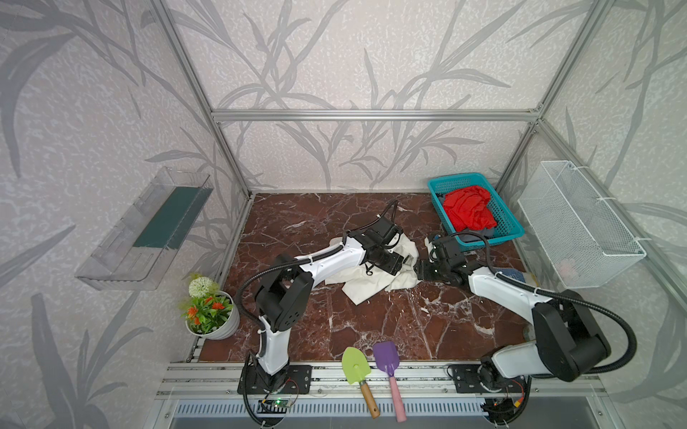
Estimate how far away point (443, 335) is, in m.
0.832
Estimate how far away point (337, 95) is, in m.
0.940
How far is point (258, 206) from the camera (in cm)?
119.0
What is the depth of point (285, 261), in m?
0.513
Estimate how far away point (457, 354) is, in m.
0.797
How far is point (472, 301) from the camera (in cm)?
90.7
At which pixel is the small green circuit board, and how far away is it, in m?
(273, 406), 0.723 m
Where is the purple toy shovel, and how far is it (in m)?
(386, 353), 0.790 m
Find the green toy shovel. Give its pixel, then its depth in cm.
(356, 369), 76.3 cm
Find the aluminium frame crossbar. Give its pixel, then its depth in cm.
(512, 115), 97.4 cm
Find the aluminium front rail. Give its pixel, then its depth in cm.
(176, 380), 76.3 cm
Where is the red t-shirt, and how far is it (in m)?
(466, 209), 1.031 m
